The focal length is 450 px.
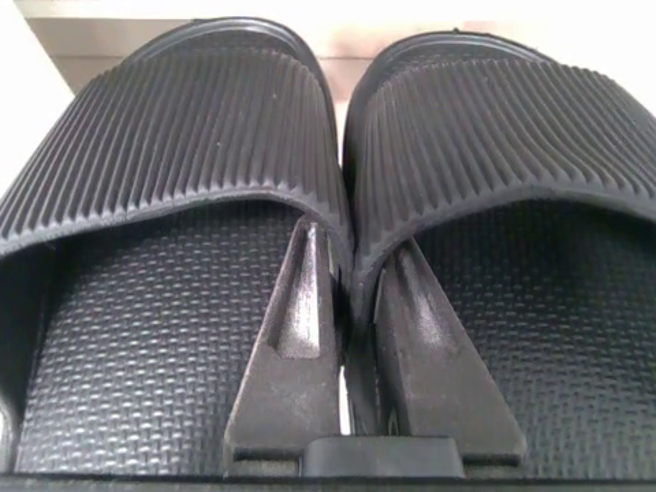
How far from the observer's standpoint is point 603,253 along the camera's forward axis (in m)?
0.12

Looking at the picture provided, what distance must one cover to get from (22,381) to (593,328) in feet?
0.45

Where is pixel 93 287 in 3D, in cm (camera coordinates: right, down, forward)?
(-6.0, 1.1, 11.3)

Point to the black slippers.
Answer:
[197,178]

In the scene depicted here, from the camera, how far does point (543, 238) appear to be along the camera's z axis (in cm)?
12.0

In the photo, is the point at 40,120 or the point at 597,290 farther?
the point at 40,120

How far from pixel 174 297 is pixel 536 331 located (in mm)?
90

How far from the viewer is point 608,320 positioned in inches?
4.41

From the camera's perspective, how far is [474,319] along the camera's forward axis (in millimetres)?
112

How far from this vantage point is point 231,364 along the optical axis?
0.337 feet

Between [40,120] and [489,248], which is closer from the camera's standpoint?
[489,248]

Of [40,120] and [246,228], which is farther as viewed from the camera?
[40,120]

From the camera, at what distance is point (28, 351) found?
0.10 metres

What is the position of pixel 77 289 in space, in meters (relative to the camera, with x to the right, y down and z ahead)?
(-0.064, 0.011, 0.113)

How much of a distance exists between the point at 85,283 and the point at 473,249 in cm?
10.1

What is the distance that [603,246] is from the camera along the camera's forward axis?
120 mm

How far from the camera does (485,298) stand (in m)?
0.12
